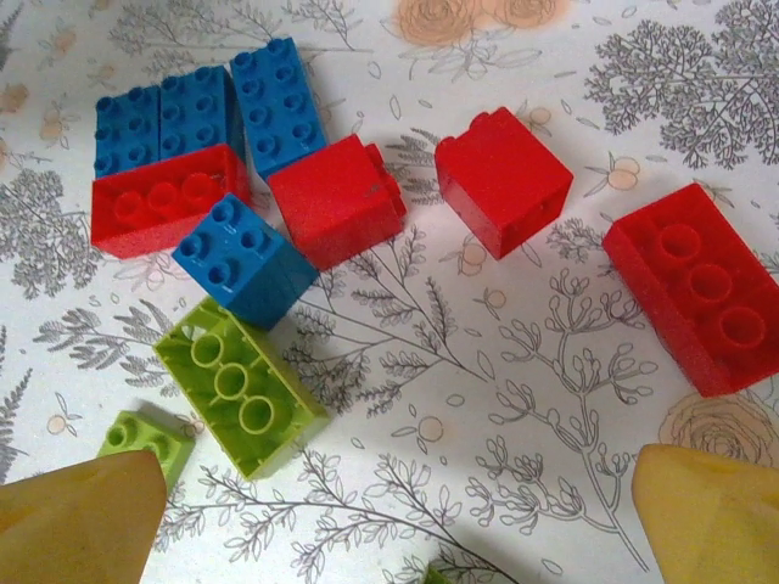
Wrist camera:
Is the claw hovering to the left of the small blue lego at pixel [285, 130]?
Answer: No
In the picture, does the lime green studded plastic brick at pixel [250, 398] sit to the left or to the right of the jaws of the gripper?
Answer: left
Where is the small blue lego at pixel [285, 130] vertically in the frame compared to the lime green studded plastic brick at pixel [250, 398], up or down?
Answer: up
